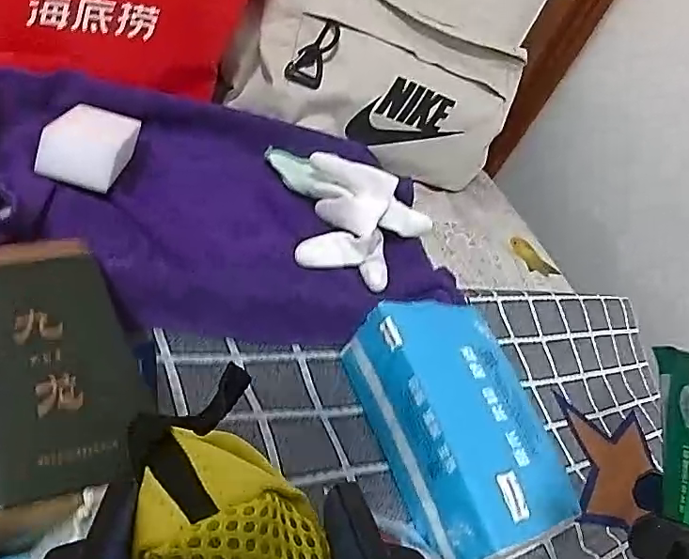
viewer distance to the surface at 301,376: 0.34 m
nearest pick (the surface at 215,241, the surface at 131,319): the surface at 131,319
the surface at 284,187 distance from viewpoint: 0.46 m
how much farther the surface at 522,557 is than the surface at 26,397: 0.14 m
